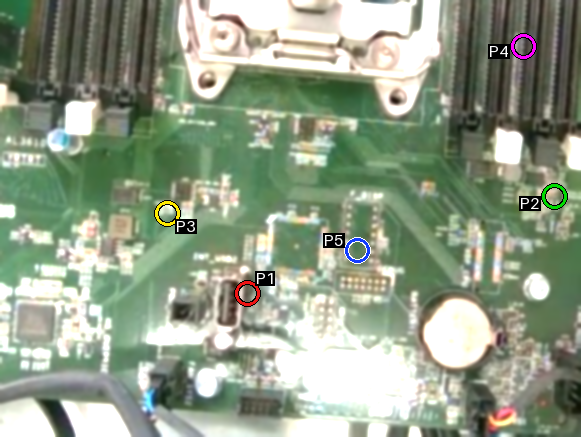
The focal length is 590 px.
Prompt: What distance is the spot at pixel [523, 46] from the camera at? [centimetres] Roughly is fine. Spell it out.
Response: sixteen centimetres

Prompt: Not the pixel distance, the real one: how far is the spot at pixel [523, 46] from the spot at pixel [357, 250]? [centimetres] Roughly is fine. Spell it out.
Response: eight centimetres

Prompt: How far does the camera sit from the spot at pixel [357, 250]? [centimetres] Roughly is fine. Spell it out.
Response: seventeen centimetres

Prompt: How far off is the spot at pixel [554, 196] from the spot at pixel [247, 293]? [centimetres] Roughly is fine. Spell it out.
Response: ten centimetres

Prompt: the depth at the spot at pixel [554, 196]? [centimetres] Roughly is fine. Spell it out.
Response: seventeen centimetres

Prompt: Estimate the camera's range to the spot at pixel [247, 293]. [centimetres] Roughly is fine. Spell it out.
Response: eighteen centimetres

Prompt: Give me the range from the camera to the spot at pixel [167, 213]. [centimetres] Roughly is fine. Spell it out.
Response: eighteen centimetres

